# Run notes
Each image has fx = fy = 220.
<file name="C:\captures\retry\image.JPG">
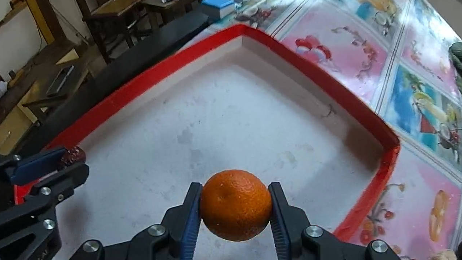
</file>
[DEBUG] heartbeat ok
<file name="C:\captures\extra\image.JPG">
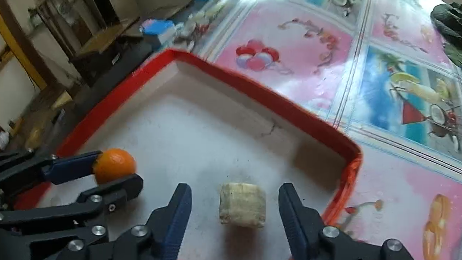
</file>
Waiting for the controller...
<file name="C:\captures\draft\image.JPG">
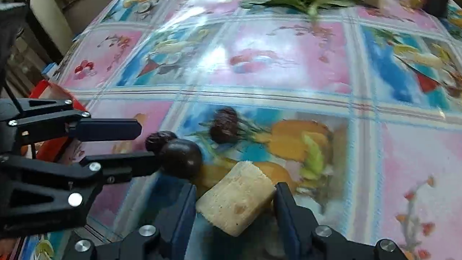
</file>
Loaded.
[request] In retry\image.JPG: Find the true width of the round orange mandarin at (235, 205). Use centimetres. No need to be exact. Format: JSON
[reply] {"result_cm": 3}
